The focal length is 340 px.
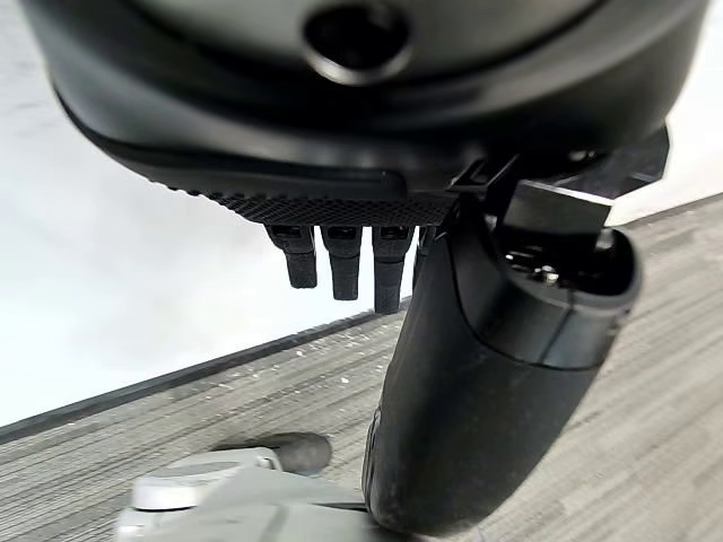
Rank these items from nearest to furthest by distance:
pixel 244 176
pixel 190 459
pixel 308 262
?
pixel 244 176
pixel 308 262
pixel 190 459

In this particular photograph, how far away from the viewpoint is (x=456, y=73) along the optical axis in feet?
0.15

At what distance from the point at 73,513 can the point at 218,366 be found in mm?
259

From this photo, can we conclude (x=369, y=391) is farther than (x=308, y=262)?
Yes

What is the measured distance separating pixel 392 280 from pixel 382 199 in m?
0.09

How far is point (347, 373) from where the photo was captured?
59.8cm

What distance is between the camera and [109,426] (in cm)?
50.3

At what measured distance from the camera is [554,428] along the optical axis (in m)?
0.07

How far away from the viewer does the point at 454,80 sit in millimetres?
46

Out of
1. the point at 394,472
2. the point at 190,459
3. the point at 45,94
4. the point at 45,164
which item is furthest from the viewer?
the point at 190,459

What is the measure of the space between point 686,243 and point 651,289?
0.22m

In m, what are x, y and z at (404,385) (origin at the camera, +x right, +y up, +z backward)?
(0.007, -0.024, -0.081)

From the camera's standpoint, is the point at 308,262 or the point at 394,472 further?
the point at 308,262

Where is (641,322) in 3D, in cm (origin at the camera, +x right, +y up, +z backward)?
(61.5, -9.0, -80.1)

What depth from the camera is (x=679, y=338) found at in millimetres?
820

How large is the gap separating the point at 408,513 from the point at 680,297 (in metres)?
1.08

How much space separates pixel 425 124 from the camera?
50 millimetres

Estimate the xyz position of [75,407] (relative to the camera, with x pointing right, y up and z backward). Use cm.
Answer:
(-43.5, -17.7, -49.2)

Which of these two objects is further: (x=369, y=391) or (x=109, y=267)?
(x=369, y=391)

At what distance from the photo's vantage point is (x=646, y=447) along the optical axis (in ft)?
2.33

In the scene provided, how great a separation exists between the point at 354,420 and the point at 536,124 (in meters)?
0.59

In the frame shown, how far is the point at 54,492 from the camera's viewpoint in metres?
0.46

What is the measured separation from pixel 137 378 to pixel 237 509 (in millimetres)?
429
